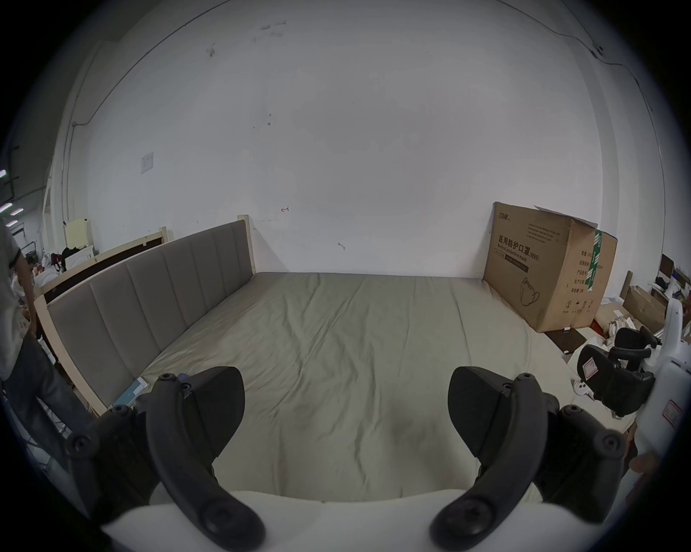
For my depth test, please say which of point x=481, y=201 and point x=276, y=388 is the farther object.
(A) point x=481, y=201
(B) point x=276, y=388
(A)
For my depth test, please say which of point x=399, y=293 and point x=297, y=215 is the farther object.
(A) point x=297, y=215
(B) point x=399, y=293
(A)
For my depth test, please say which of point x=447, y=313 and point x=335, y=201 is the farther object.
(A) point x=447, y=313
(B) point x=335, y=201
(B)
Distance of point x=248, y=305 from the lens?
(A) 34 inches
(B) 17 inches
(A)
